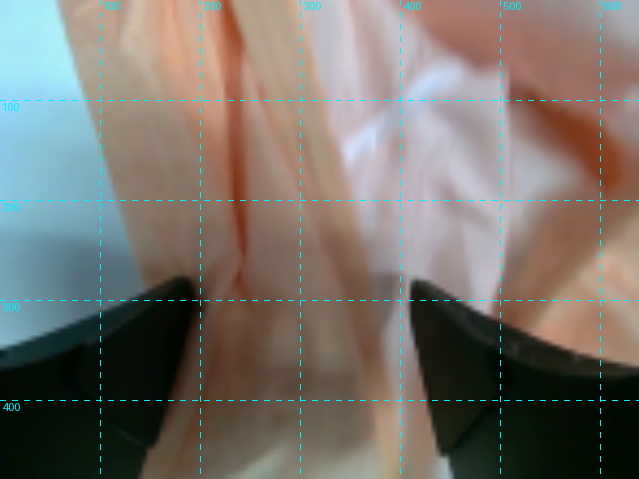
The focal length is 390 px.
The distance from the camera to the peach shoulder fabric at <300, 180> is 5.1 in.
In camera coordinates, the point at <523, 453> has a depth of 2.8 in.
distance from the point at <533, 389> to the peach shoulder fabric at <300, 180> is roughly 3.5 in
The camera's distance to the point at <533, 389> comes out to 2.5 in.
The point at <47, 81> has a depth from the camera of 5.0 in.
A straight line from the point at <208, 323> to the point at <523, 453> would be 3.8 in long.
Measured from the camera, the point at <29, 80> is 5.0 in away.
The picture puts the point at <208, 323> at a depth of 5.2 in.
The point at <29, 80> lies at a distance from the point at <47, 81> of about 0.2 in.
